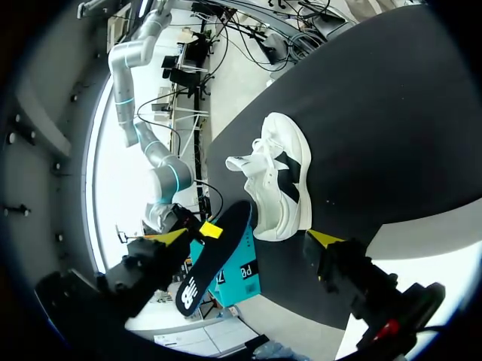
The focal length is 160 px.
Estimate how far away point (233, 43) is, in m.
2.197
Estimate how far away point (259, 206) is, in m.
0.339
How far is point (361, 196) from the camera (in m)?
0.228
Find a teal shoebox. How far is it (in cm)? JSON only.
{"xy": [236, 282], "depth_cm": 44.6}
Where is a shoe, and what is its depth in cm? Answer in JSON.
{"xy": [275, 169], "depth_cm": 29.0}
